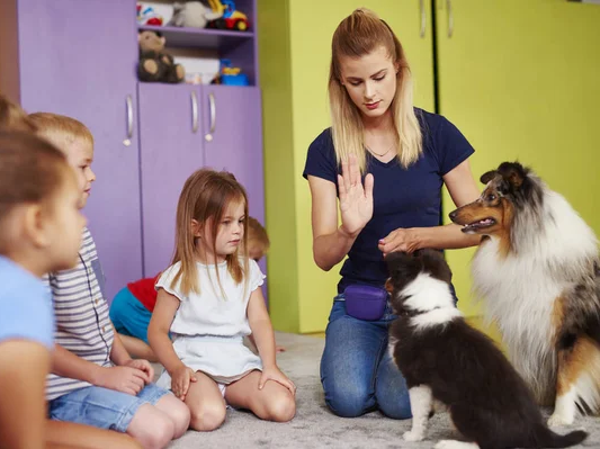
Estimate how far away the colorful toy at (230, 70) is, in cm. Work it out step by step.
Opposite edges: (210, 81), (249, 81)
Actual span ≈ 23.8 cm
Apparent span = 249 - 210 = 39 px
Focal length ≈ 700 px
Distance = focal length * actual span / apparent span = 700 * 23.8 / 39 = 427.2 cm
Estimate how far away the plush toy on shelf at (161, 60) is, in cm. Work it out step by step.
Opposite edges: (159, 32), (159, 82)
Actual span ≈ 29.2 cm
Apparent span = 82 - 32 = 50 px
Distance = focal length * actual span / apparent span = 700 * 29.2 / 50 = 408.8 cm
